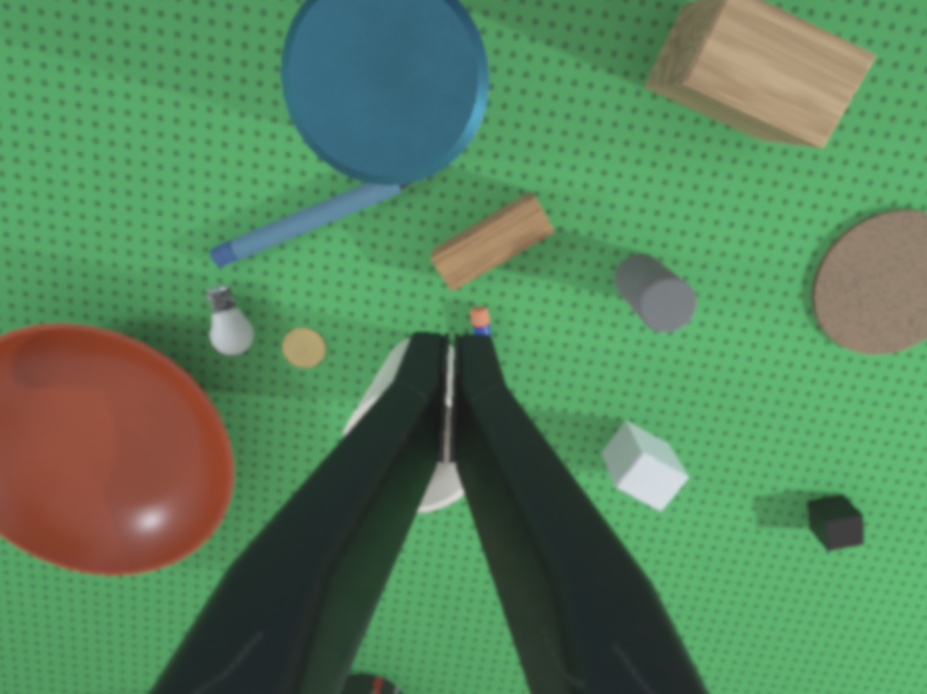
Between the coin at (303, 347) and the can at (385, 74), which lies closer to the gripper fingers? Checking the coin at (303, 347) against the can at (385, 74), the one nearer my gripper is the can.
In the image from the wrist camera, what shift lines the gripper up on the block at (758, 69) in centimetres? To center the block at (758, 69) on the tool axis, the gripper moves 12.8 cm to the right and 6.8 cm up.
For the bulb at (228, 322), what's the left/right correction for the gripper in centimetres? To be in line with the bulb at (228, 322), the fingertips should slide 12.7 cm to the left.
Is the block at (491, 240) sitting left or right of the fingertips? With the gripper as reference, the block at (491, 240) sits to the right.
